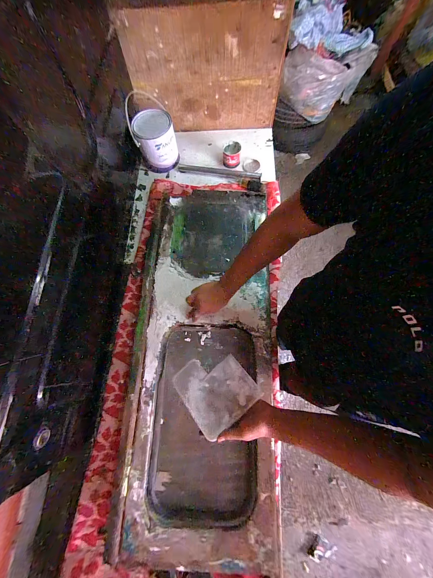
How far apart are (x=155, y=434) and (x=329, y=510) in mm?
1105

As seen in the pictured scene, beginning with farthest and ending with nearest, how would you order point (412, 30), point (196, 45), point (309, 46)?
1. point (412, 30)
2. point (309, 46)
3. point (196, 45)

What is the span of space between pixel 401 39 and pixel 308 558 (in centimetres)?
287.6

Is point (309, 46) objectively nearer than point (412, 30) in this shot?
Yes

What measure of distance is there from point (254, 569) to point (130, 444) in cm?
37.1

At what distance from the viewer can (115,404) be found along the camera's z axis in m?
0.600

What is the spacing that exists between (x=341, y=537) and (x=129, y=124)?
2.040 meters

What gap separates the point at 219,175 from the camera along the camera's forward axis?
849mm

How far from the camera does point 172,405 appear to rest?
561 millimetres

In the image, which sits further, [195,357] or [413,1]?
[413,1]

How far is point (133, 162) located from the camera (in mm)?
809

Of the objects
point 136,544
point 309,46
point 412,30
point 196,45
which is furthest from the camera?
point 412,30

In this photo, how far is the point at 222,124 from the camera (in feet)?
2.953

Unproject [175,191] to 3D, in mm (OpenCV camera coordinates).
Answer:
(-155, -361, 790)

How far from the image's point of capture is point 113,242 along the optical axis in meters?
0.763

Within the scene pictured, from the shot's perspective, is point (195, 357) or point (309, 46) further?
point (309, 46)

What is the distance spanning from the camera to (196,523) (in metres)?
0.486

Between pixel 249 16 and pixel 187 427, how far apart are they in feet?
3.762

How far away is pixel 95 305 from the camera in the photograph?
0.666m

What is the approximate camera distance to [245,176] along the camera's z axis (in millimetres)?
829

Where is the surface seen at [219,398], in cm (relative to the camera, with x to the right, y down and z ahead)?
(0.5, 24.9, 48.8)

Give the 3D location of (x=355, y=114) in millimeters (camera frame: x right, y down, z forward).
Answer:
(966, -1219, 1540)

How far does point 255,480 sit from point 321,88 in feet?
6.068
